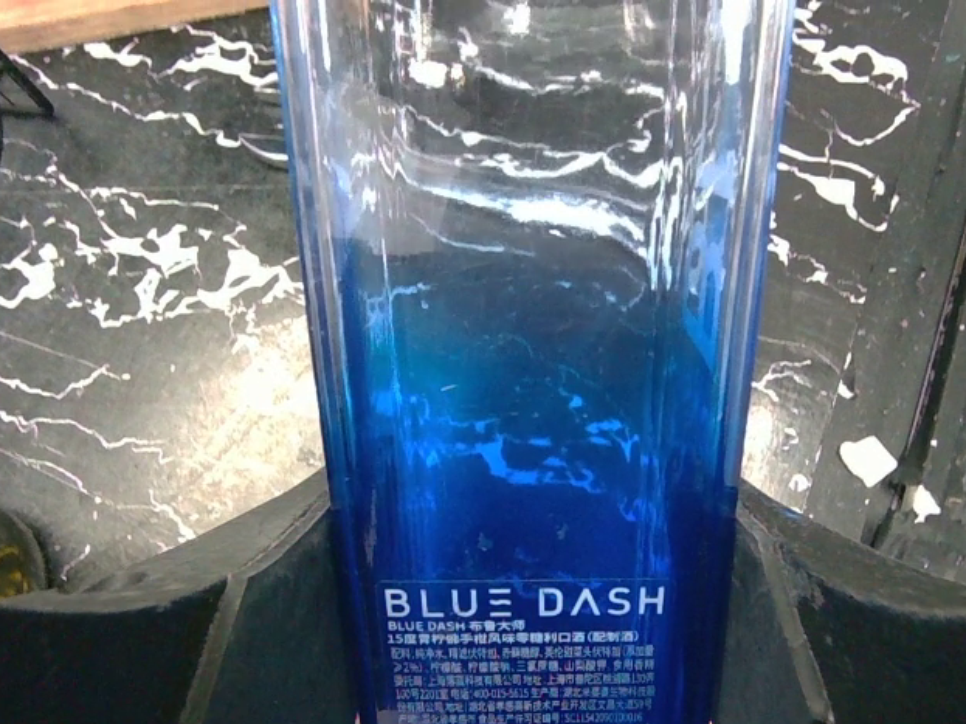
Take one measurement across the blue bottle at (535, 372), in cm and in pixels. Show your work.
Physical span ≈ 6.1 cm
Opposite edges: (317, 372), (749, 372)
Span in the image = 749 - 317 = 432 px
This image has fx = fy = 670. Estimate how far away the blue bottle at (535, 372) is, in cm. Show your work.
Distance from the camera = focal length × physical span / span in the image = 670 × 6.1 / 432 = 9.5 cm
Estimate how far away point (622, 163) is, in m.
0.09
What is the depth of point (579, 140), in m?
0.09
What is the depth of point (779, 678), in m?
0.08
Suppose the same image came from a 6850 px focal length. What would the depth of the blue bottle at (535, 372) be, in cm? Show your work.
Distance from the camera = focal length × physical span / span in the image = 6850 × 6.1 / 432 = 96.7 cm
